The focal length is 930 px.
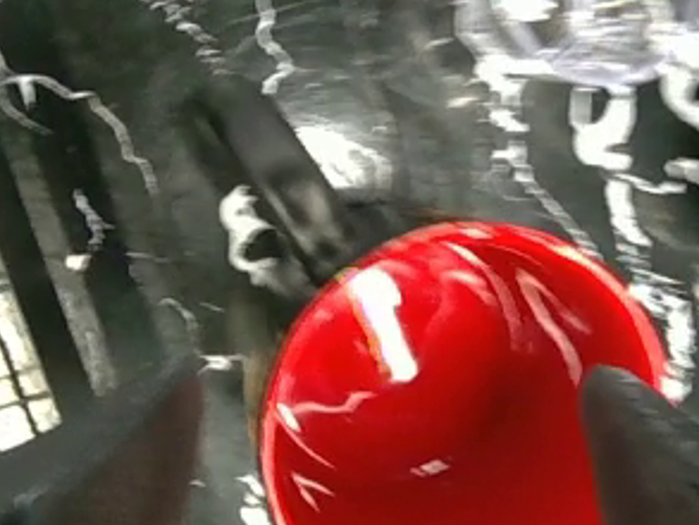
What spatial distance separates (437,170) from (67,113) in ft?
0.411

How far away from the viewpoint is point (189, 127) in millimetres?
314

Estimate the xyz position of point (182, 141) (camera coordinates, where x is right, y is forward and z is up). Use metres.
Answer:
(-0.055, 0.314, 0.040)

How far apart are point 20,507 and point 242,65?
0.244m

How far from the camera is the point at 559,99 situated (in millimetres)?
333

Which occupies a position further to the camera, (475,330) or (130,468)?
(475,330)

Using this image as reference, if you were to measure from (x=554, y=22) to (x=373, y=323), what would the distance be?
0.411ft

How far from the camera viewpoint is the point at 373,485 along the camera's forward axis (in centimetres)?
31.8

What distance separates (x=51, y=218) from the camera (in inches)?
12.23

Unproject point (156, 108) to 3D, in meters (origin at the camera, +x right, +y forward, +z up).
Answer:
(-0.063, 0.312, 0.051)

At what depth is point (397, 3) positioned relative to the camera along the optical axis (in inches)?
12.60

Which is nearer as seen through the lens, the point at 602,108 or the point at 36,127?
the point at 36,127

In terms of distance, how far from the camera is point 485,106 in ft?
1.079

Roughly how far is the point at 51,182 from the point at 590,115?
189mm

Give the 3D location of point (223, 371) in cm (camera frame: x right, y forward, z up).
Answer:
(-4.3, 32.5, -3.8)

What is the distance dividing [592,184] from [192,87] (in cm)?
14.7

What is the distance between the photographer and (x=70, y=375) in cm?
31.7

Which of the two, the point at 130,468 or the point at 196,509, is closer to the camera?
the point at 130,468

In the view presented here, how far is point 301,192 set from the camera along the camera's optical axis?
228 mm

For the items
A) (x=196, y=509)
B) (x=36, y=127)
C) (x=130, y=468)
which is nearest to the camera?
(x=130, y=468)

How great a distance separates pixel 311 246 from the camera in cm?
23.1

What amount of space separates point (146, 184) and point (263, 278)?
0.050m

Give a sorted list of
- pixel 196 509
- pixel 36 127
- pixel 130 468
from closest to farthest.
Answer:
pixel 130 468 → pixel 36 127 → pixel 196 509
